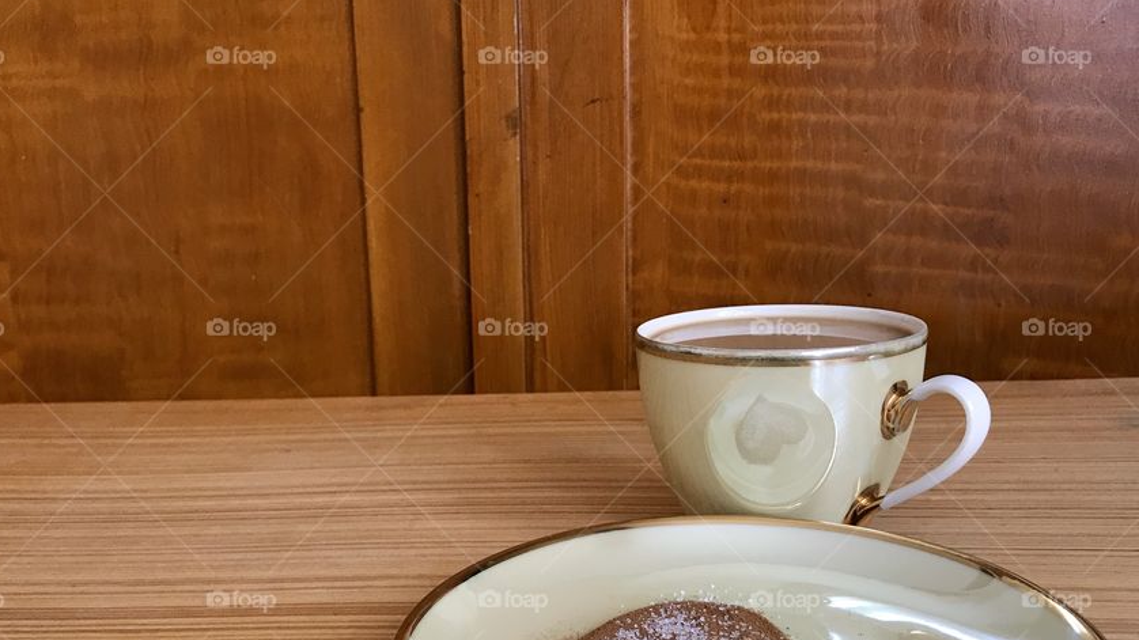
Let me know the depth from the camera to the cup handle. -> 46.2cm
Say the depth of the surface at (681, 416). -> 46.8cm
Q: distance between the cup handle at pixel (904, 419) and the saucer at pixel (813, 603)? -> 7.2cm
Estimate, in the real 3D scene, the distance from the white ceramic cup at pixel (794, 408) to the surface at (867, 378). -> 2.1cm
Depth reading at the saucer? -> 41.8cm
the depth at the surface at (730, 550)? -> 44.3cm
